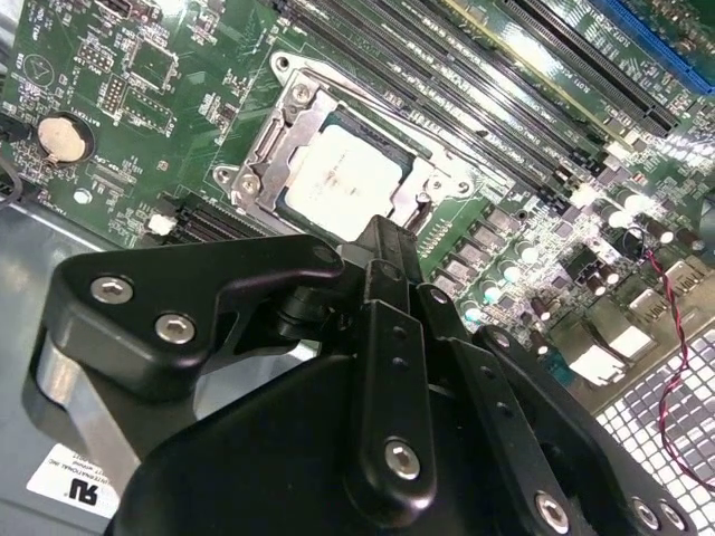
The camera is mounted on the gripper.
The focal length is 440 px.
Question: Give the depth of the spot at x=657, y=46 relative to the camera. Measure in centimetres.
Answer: 16.9 cm

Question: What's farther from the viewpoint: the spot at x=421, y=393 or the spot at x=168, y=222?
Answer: the spot at x=168, y=222

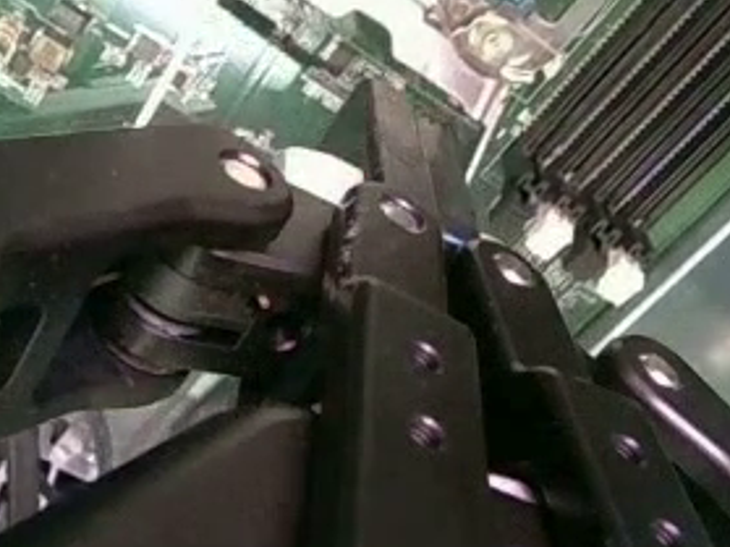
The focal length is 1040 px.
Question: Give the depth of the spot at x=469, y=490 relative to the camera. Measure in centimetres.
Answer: 8.2 cm

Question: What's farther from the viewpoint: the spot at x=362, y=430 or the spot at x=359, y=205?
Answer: the spot at x=359, y=205

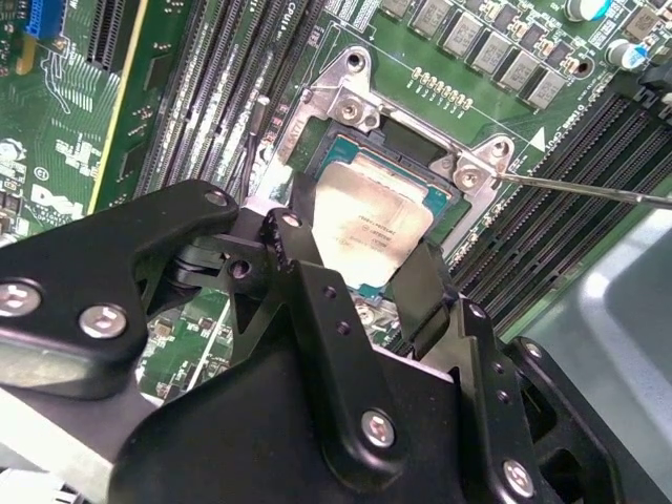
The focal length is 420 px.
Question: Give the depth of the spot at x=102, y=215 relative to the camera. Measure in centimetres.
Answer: 8.3 cm

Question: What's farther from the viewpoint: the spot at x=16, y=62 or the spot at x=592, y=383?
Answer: the spot at x=592, y=383

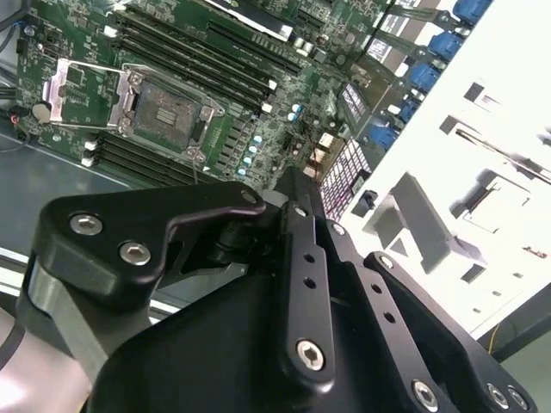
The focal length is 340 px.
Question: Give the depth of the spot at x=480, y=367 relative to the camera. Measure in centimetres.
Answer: 8.4 cm

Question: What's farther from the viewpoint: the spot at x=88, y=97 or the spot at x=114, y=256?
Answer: the spot at x=88, y=97

